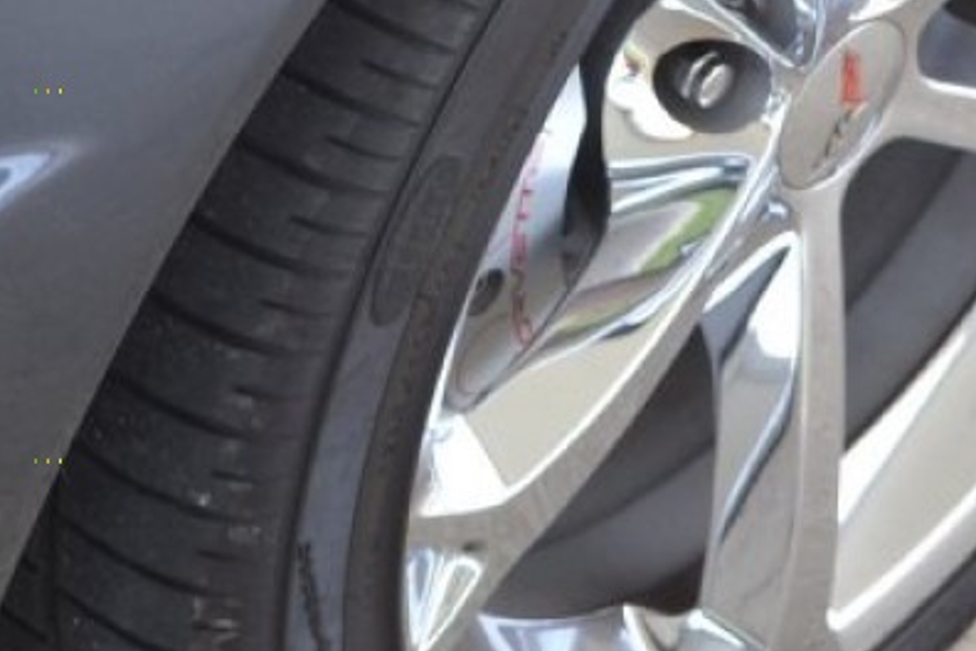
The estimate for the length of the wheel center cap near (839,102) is 0.2 feet.
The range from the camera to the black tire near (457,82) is 3.9 feet.
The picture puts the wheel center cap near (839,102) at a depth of 4.7 feet.
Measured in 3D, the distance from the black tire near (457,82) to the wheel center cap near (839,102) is 0.9 feet.
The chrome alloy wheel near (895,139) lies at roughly 5.1 feet from the camera.
